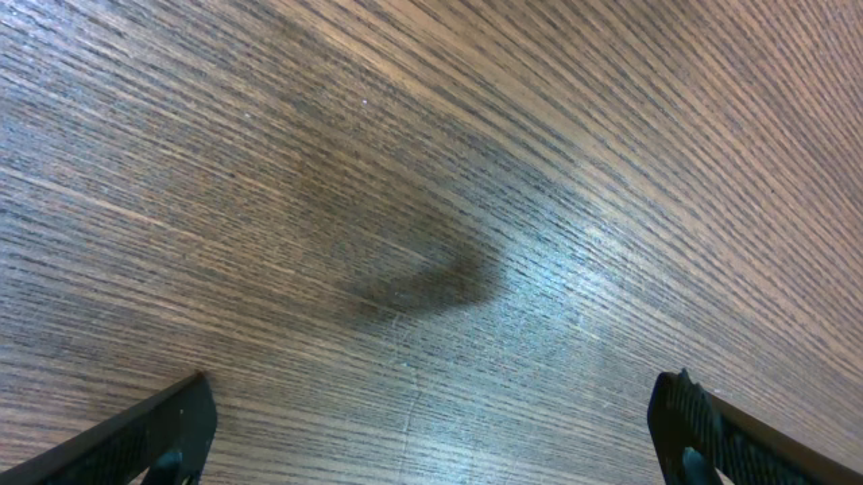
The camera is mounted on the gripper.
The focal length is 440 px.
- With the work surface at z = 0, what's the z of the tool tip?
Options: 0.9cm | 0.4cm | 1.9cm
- 1.9cm
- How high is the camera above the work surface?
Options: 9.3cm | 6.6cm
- 9.3cm
